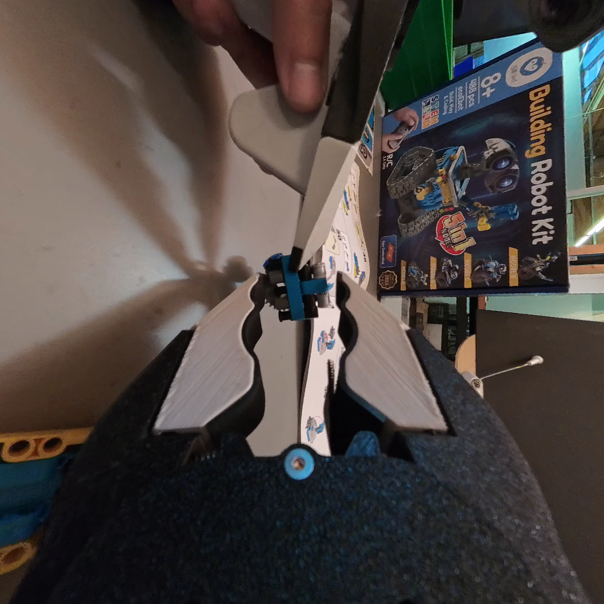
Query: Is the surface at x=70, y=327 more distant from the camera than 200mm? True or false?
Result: False
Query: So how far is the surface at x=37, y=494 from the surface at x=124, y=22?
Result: 198mm
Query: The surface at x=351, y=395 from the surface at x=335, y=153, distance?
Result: 91mm
